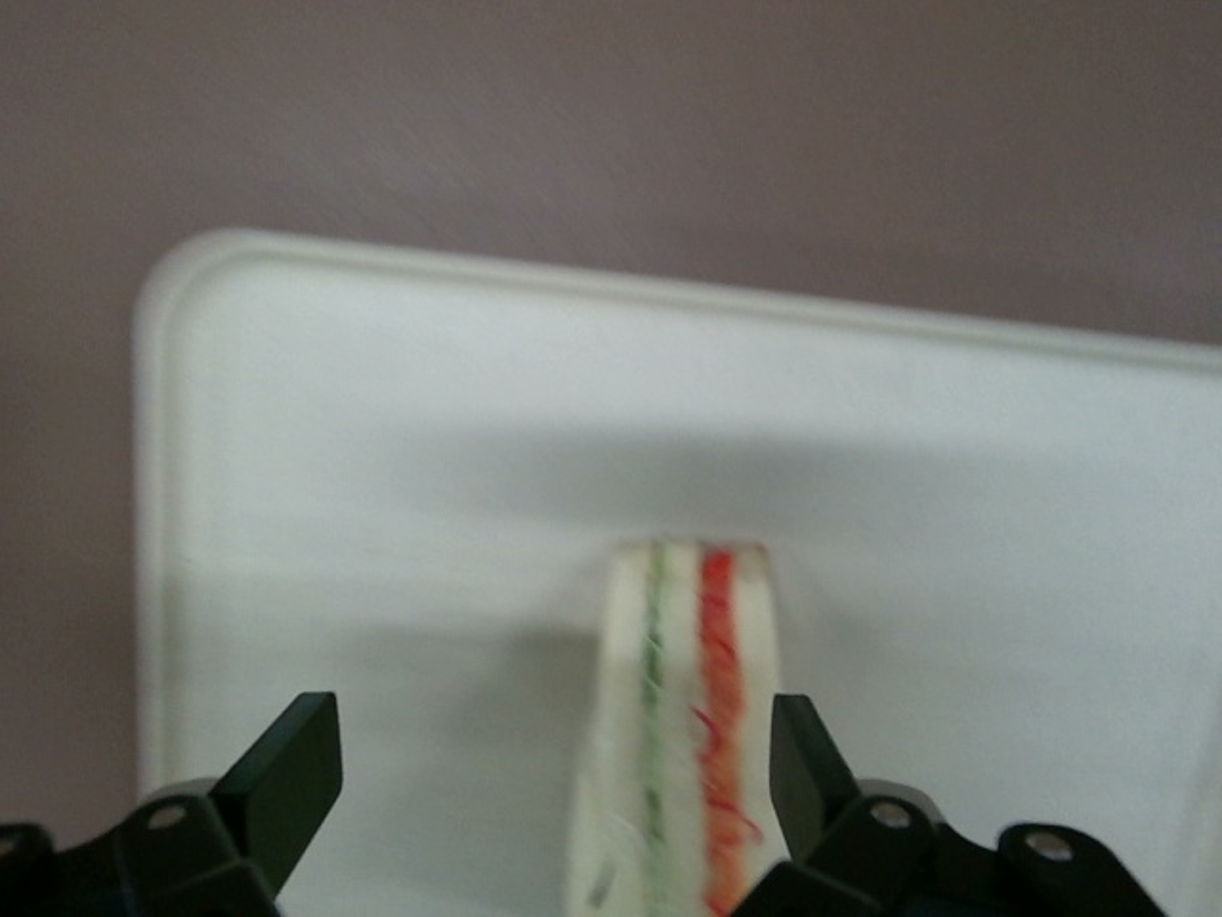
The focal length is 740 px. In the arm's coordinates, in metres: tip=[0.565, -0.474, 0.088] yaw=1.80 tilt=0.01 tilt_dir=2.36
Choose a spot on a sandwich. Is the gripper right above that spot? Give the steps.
Sandwich: pixel (684, 736)
Where the gripper would land: (575, 587)
Error right in the picture ≈ 0.030 m
Error up in the picture ≈ -0.025 m
Picture right, in the arm's axes = (cos(yaw), sin(yaw)) = (cos(1.80), sin(1.80)) = (-0.227, 0.974)
Picture up, in the arm's axes = (-sin(yaw), cos(yaw)) = (-0.974, -0.227)
Move = error right × picture right + error up × picture up = 0.030 × (-0.227, 0.974) + (-0.025) × (-0.974, -0.227) = (0.018, 0.035) m
New position = tip + move = (0.565, -0.474) + (0.018, 0.035) = (0.583, -0.439) m
Length of the move = √(0.018² + 0.035²) = 0.039 m
Lined up (within 0.02 m)? 0.039 ≥ 0.02, so no
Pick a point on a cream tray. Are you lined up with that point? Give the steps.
Cream tray: pixel (382, 440)
Where the gripper would land: (575, 587)
Error right in the picture ≈ -0.061 m
Error up in the picture ≈ 0.049 m
Picture right, in the arm's axes = (cos(yaw), sin(yaw)) = (cos(1.80), sin(1.80)) = (-0.227, 0.974)
Picture up, in the arm's axes = (-sin(yaw), cos(yaw)) = (-0.974, -0.227)
Move = error right × picture right + error up × picture up = -0.061 × (-0.227, 0.974) + 0.049 × (-0.974, -0.227) = (-0.034, -0.071) m
New position = tip + move = (0.565, -0.474) + (-0.034, -0.071) = (0.531, -0.545) m
Length of the move = √((-0.034)² + (-0.071)²) = 0.079 m
Lined up (within 0.02 m)? 0.079 ≥ 0.02, so no
